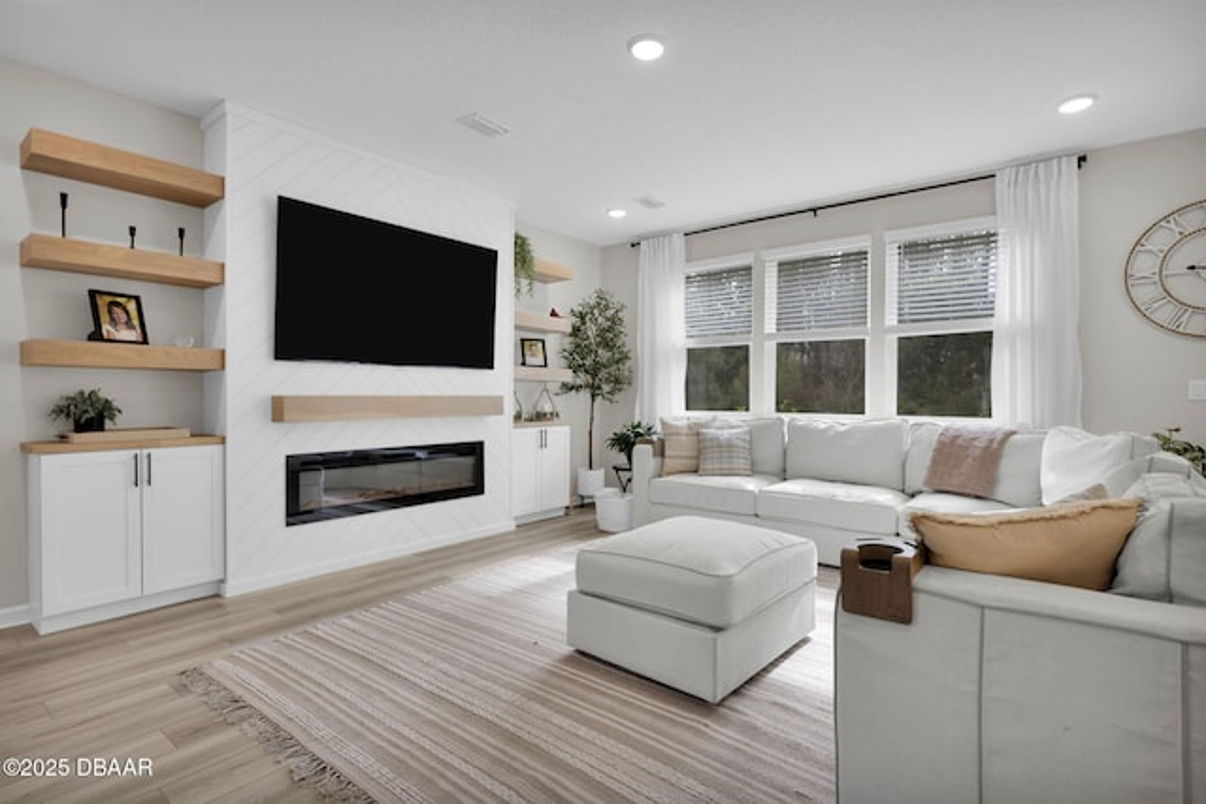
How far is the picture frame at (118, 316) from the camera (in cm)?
307.6
